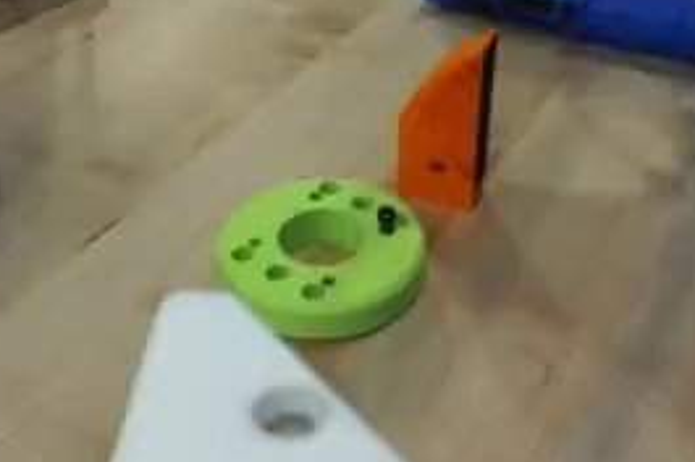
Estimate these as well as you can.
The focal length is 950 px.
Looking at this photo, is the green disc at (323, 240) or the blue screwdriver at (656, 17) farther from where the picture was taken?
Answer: The blue screwdriver
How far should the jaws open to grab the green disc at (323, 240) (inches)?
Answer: Approximately 3 in
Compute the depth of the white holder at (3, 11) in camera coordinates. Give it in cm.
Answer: Approximately 59 cm
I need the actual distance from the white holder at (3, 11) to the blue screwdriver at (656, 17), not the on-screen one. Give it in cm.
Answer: Approximately 40 cm
